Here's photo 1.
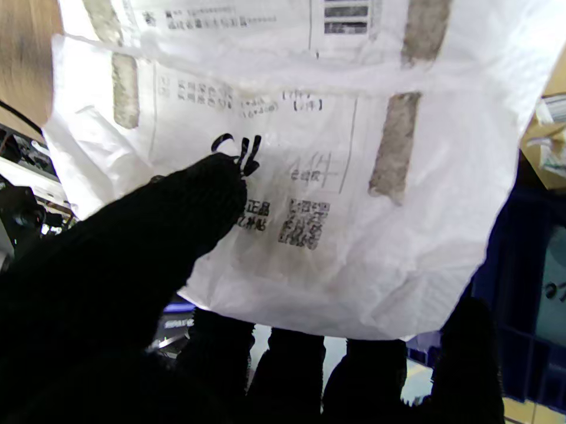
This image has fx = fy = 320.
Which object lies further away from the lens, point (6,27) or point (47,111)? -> Probably point (47,111).
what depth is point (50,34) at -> Close to 0.276 metres.
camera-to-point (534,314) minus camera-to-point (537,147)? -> 0.046 metres, approximately.
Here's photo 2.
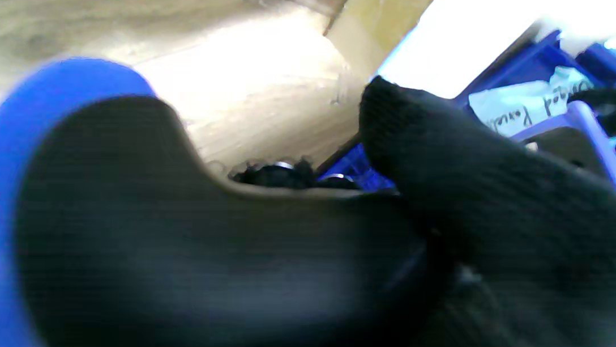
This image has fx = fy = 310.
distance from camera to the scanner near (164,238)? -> Maybe 0.053 metres.
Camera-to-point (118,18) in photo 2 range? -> Around 0.108 metres.
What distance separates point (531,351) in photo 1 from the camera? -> Somewhere near 0.187 metres.
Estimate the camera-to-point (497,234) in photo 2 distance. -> It's about 0.055 metres away.
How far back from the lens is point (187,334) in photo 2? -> Maybe 0.049 metres.
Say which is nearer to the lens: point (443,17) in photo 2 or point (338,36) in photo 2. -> Point (443,17) in photo 2, by the look of it.
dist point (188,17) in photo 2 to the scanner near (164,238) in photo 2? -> Best guess: 0.104 metres.
